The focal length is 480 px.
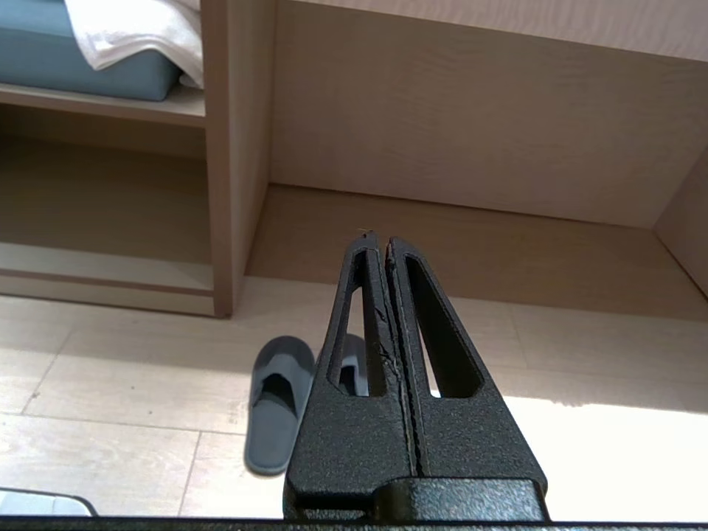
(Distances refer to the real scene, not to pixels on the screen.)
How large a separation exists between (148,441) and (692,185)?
4.780ft

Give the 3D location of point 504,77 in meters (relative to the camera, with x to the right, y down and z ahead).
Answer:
(0.365, -0.458, 1.157)

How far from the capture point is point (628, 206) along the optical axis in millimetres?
1392

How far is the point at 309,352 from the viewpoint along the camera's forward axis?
91.1cm

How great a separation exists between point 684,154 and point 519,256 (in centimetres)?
53.7

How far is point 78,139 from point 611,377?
139.2 centimetres

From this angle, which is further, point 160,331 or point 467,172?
point 467,172

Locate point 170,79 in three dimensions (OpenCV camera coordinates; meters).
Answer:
(-0.276, -0.280, 0.706)

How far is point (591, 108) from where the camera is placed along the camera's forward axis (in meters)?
1.204

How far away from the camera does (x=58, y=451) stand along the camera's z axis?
713 millimetres

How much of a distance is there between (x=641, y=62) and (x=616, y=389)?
0.762m

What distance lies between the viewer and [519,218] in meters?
1.390

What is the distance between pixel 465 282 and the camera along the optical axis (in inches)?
45.16

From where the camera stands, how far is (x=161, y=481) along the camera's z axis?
70.4 centimetres

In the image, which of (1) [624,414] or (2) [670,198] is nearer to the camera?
(1) [624,414]

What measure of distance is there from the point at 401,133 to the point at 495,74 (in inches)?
10.49

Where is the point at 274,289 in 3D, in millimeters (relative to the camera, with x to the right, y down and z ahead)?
(-174, 51, 1037)

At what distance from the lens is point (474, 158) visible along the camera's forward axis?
1.299 meters

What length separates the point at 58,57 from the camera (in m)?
0.659

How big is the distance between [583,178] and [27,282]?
4.498 ft
